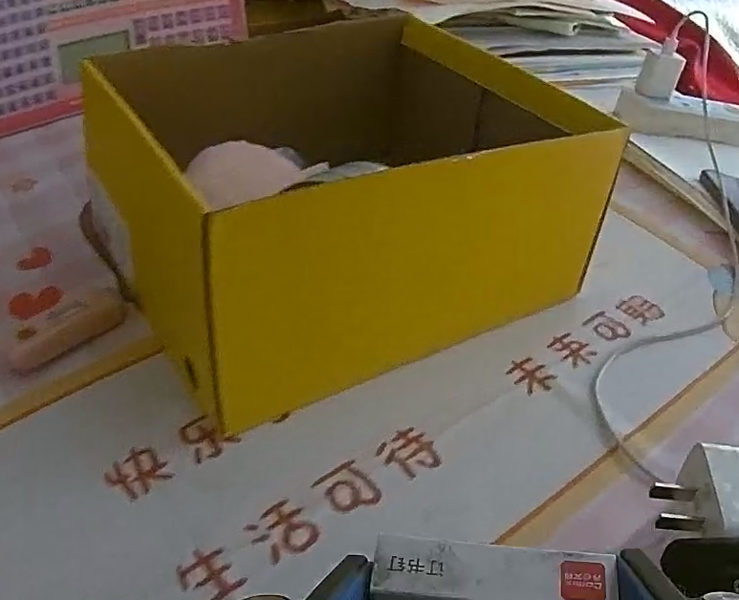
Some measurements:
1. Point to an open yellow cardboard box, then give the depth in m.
(393, 251), 0.312 metres
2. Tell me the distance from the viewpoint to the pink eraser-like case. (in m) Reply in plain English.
The camera depth at the pink eraser-like case is 0.351 metres.
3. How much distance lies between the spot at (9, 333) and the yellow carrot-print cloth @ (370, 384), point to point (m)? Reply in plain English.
I don't see any yellow carrot-print cloth in this image.
